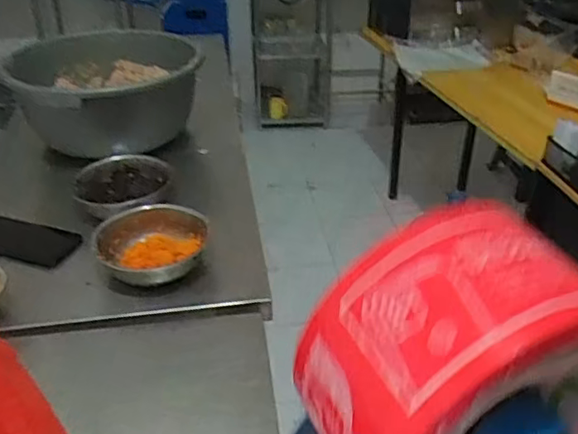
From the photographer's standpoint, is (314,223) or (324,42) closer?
(314,223)

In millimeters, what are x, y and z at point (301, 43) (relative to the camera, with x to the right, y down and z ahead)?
(54, -782, 2567)

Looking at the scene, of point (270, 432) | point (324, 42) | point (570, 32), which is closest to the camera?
point (270, 432)

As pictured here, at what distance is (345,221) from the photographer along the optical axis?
218.7 cm

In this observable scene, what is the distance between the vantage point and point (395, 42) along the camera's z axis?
176.4 cm

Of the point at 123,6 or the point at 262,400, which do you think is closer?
the point at 262,400

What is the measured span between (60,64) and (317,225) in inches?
46.06

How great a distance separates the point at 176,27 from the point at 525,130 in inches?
61.27

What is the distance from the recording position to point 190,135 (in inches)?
46.55

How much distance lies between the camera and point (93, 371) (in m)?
0.663

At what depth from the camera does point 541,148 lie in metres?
1.493

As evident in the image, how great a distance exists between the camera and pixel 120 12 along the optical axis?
236.8 centimetres

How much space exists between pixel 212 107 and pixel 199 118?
6.1cm

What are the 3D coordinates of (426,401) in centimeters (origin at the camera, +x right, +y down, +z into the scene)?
(3.3, 4.3, 13.6)

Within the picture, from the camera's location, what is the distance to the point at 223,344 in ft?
2.263

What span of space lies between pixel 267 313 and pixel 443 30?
1.349 metres

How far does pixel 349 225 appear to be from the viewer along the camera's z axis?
2187mm

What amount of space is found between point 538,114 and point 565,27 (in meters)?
0.609

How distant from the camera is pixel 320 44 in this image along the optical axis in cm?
254.4

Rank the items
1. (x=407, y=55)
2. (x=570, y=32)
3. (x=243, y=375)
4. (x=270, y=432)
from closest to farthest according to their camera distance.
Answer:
(x=270, y=432) < (x=243, y=375) < (x=407, y=55) < (x=570, y=32)

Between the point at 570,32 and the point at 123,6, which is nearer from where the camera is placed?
the point at 570,32

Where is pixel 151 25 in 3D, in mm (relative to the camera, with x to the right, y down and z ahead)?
(-584, -813, 2434)

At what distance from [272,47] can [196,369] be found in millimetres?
2134
